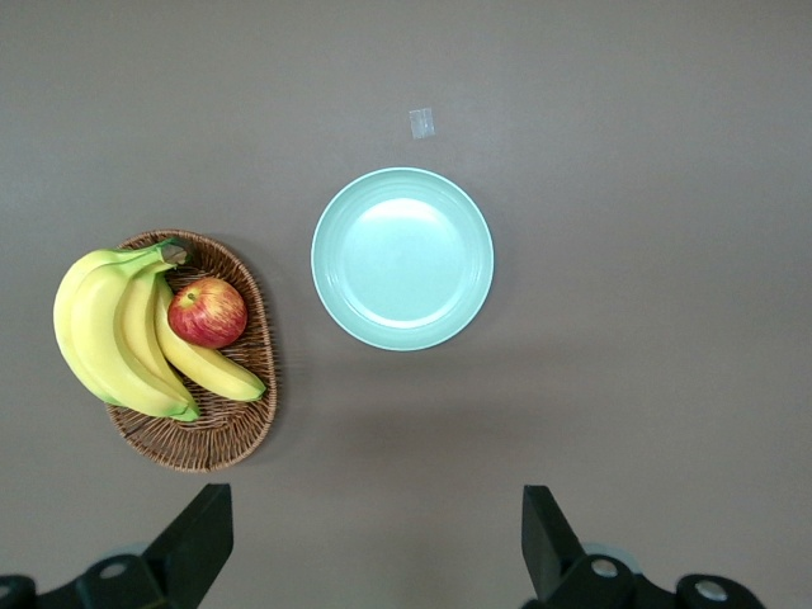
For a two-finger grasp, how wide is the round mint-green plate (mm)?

198 mm.

